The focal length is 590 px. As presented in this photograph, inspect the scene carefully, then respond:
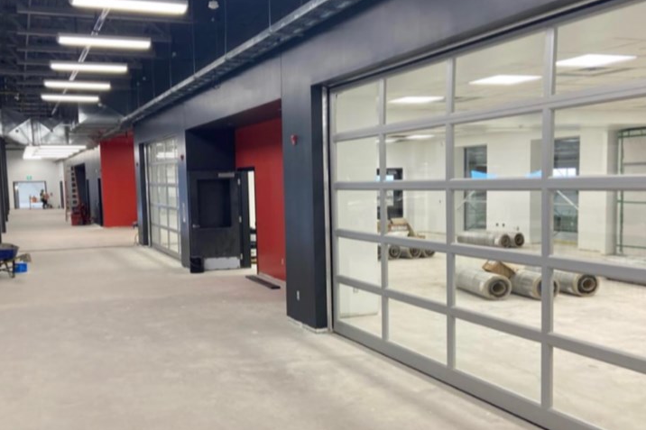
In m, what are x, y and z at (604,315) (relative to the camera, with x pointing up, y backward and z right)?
(-1.24, -7.45, 3.47)

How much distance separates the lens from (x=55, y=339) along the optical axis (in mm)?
6580

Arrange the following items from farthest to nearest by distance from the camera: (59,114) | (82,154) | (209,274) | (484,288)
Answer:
1. (82,154)
2. (59,114)
3. (209,274)
4. (484,288)

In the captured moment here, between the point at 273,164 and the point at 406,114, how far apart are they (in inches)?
187

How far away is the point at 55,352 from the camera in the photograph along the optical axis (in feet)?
19.8

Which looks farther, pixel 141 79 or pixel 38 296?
pixel 141 79

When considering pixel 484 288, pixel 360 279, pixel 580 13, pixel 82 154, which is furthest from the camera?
pixel 82 154

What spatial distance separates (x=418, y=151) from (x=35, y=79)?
13.7 m

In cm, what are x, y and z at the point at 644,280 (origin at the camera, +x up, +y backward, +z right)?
(-38, -346, 183)

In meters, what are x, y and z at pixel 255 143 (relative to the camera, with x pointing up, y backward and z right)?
(1.33, -10.96, -1.26)

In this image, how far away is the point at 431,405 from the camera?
4.59 meters

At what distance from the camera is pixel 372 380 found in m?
5.15

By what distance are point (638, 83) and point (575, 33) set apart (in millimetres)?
1153

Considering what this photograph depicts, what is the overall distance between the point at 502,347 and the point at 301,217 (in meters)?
2.60

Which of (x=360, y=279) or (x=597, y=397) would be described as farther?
(x=360, y=279)

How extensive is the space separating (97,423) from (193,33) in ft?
25.8

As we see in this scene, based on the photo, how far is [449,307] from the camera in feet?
16.3

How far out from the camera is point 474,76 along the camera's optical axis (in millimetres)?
5736

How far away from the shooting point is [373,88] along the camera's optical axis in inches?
244

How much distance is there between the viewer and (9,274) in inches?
441

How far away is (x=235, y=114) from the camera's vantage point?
353 inches

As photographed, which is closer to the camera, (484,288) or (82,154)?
(484,288)

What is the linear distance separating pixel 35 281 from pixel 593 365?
30.2ft
